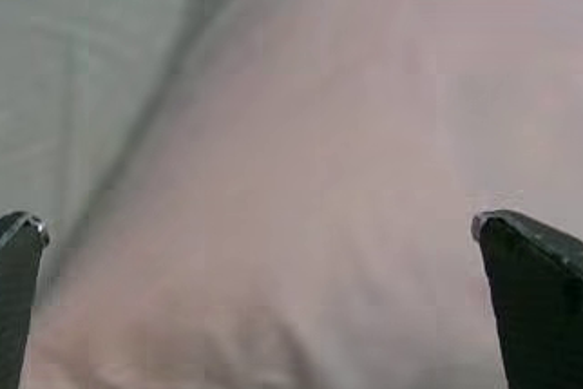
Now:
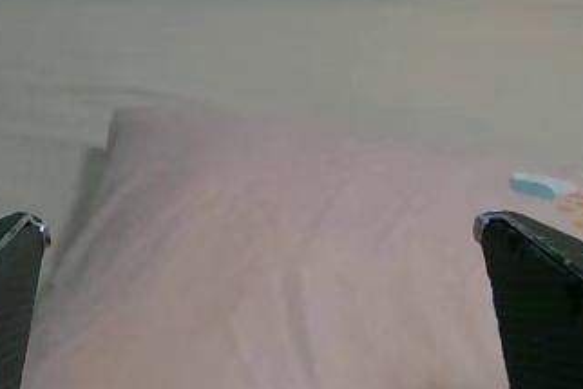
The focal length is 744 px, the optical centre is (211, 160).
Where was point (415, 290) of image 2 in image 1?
[525, 60]
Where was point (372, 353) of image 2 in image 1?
[488, 103]
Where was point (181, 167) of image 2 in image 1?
out of view
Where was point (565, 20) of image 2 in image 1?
out of view
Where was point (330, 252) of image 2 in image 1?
[448, 29]
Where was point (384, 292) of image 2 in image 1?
[498, 60]
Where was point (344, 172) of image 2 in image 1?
out of view
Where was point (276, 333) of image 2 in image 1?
[404, 85]
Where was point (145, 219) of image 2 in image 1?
[278, 6]
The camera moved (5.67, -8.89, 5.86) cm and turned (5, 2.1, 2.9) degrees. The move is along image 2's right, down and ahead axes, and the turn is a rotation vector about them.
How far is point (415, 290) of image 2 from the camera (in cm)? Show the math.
Same point in image 1: (525, 60)
Lens distortion: small
Without the rotation = (525, 60) rotated by (-5, -2.1, -2.9) degrees = (487, 112)
Shift in y = 112 - 290 = -178 px
Pixels from centre = 112 - 160 = -48 px
Depth = (focal length * move down - pixels from centre * move ahead) / shift = (744 * (-8.89) - (-48) * 5.86) / (-178) = (-6614.16 - (-281.28)) / (-178) = -6332.88 / (-178) = 35.6 cm
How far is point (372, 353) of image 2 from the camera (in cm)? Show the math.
Same point in image 1: (488, 103)
Lens distortion: small
Without the rotation = (488, 103) rotated by (-5, -2.1, -2.9) degrees = (455, 155)
Shift in y = 155 - 353 = -198 px
Pixels from centre = 155 - 160 = -5 px
Depth = (focal length * move down - pixels from centre * move ahead) / shift = (744 * (-8.89) - (-5) * 5.86) / (-198) = (-6614.16 - (-29.3)) / (-198) = -6584.86 / (-198) = 33.3 cm
